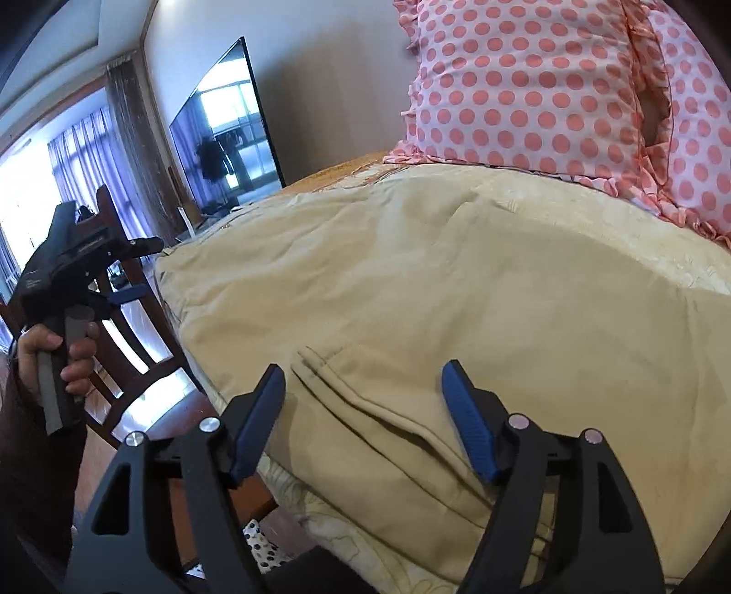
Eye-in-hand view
The picture puts the spot at [387, 107] at a depth of 59 centimetres.
Between the spot at [179, 272] and the spot at [334, 304], the one more in the foreground is the spot at [334, 304].
The range from the camera to the spot at [260, 325] is 16 centimetres.
Judging by eye, the spot at [342, 539] is 7 centimetres from the camera.
The spot at [387, 107] lies at a distance from the spot at [334, 304] of about 65 centimetres.
The distance from the camera to the spot at [378, 456] is 9 centimetres.
